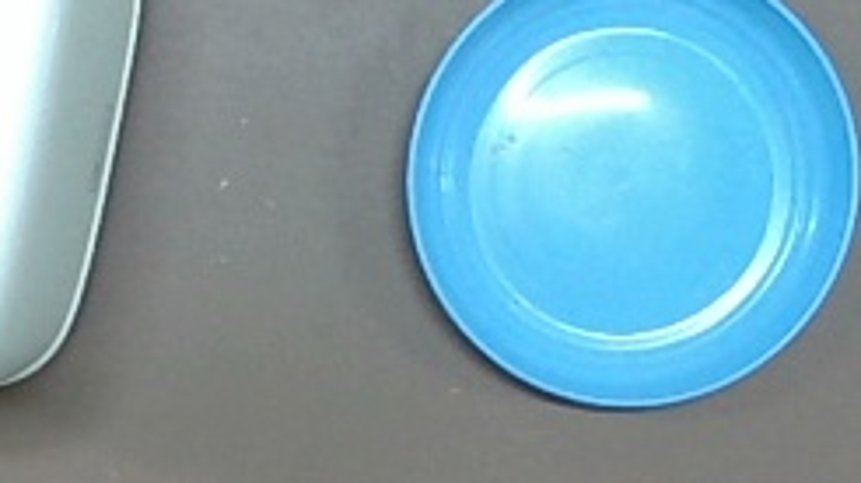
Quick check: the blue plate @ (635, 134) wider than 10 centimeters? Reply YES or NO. YES
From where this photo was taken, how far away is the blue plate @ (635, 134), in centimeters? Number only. 60.3
